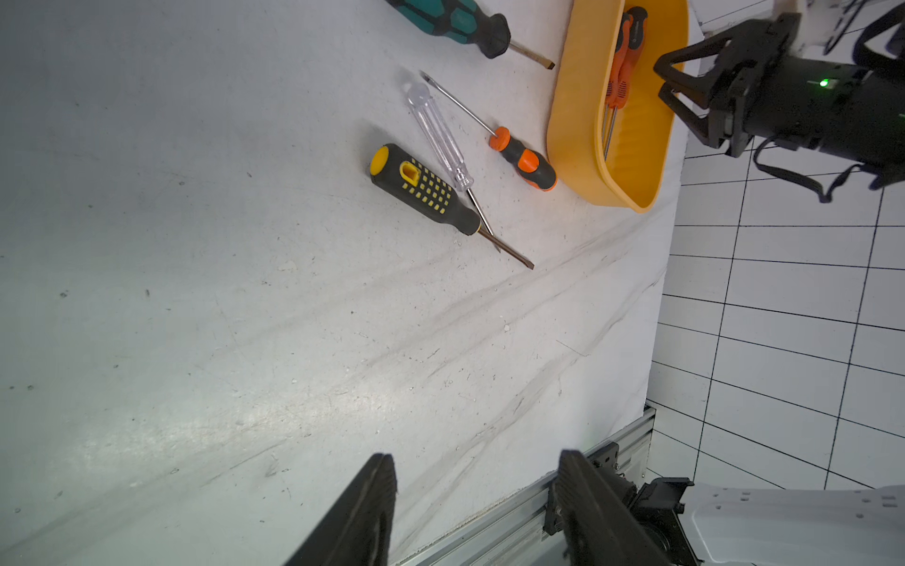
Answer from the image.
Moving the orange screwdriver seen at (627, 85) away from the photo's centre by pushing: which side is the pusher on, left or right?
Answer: Left.
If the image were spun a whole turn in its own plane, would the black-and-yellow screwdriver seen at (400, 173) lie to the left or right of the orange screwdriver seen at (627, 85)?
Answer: Left.
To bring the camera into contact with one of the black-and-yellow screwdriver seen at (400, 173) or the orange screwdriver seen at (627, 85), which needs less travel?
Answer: The black-and-yellow screwdriver.
